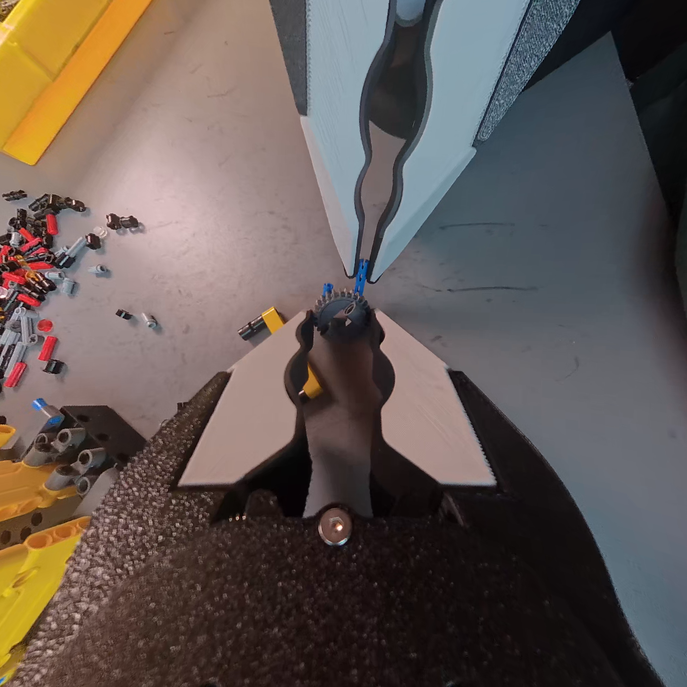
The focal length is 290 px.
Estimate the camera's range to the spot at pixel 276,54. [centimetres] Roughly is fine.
The camera is separated from the spot at pixel 276,54 by 21 cm.
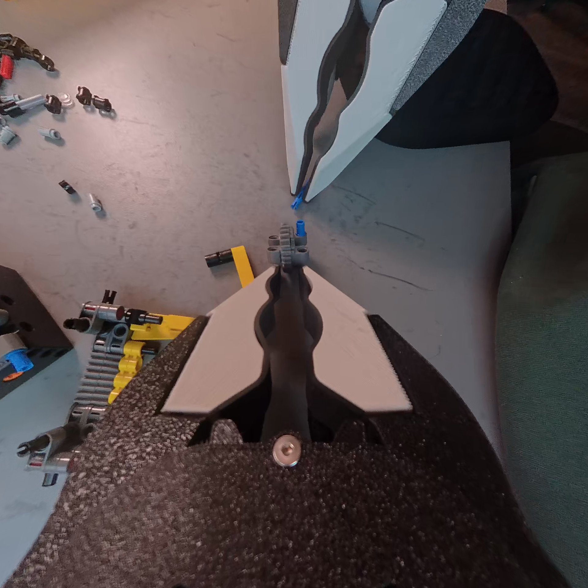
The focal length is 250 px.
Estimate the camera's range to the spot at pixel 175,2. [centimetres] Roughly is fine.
The camera is separated from the spot at pixel 175,2 by 20 cm.
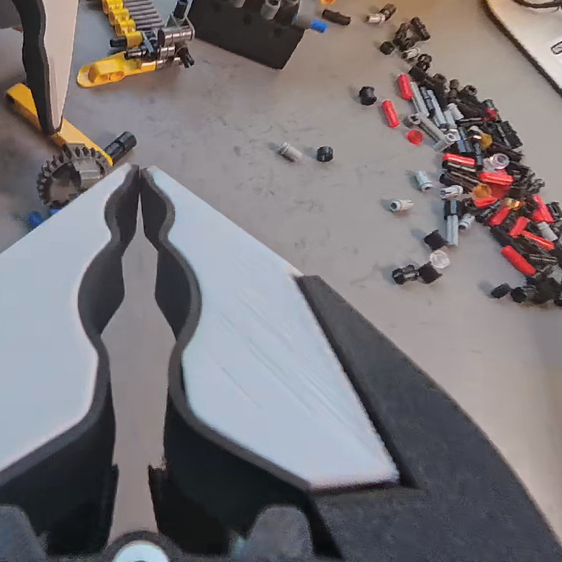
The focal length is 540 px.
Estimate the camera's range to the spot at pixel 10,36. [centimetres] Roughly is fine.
The camera is separated from the spot at pixel 10,36 by 22 cm.
